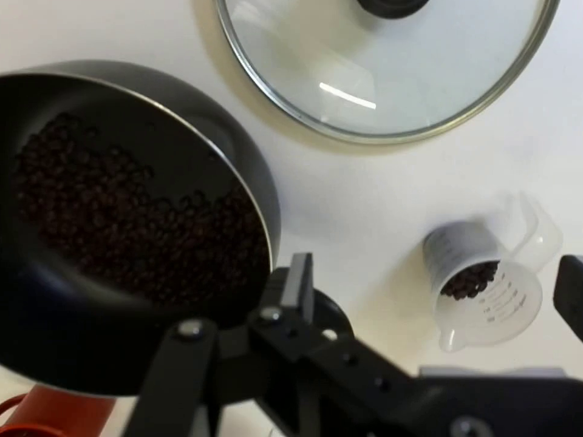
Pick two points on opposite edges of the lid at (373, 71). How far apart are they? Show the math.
True size ≈ 21.0 cm
Endpoints: (246, 71), (520, 71)
Size in the image = 520 − 246 = 274 px
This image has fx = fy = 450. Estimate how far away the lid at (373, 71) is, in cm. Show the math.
Depth = focal length × true size ÷ size in the image = 450 × 21.0 ÷ 274 = 34.5 cm
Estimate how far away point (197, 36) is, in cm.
33.3
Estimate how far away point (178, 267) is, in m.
0.402
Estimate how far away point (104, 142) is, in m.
0.361
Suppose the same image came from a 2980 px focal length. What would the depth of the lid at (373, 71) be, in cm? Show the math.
Depth = focal length × true size ÷ size in the image = 2980 × 21.0 ÷ 274 = 228.4 cm
